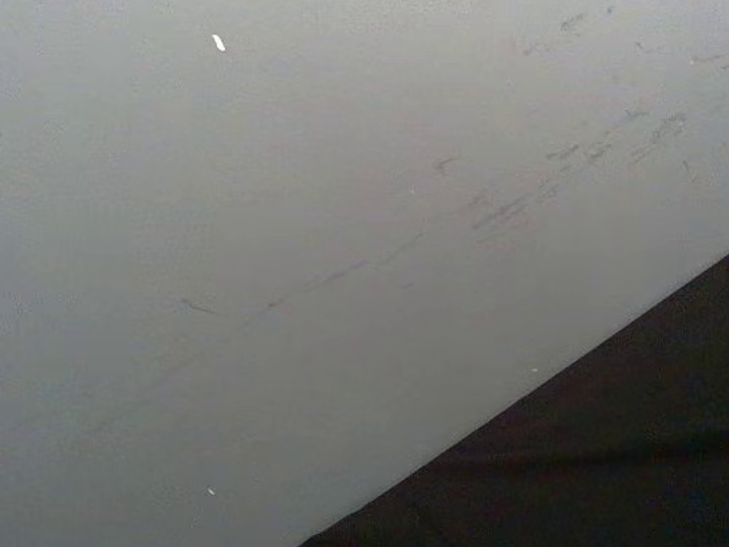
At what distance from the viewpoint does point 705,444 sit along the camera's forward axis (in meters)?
0.34

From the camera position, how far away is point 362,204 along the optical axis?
40.3 cm

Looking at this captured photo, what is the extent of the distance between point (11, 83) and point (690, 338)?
1.798ft

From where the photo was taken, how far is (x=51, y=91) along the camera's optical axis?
0.34 m

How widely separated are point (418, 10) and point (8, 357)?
0.38 meters

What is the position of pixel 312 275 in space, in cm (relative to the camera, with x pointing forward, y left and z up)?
(40.0, 3.8, -0.1)

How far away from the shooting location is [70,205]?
34.8cm

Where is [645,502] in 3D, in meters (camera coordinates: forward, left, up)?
(0.328, -0.179, -0.146)

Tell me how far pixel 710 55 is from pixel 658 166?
4.78 inches

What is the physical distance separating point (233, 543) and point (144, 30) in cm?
37.9

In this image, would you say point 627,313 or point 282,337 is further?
point 627,313

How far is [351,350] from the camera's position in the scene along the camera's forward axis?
0.42 meters

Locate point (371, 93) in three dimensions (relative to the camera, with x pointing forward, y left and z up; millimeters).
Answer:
(392, -6, 135)

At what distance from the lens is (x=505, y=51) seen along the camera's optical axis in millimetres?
421

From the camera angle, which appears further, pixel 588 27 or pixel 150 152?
pixel 588 27

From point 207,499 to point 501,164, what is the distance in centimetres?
35.2

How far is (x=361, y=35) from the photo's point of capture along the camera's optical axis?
1.260 ft

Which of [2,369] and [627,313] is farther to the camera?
[627,313]

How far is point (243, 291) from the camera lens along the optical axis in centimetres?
38.7

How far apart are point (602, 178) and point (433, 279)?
187mm

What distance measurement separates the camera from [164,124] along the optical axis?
0.36 metres
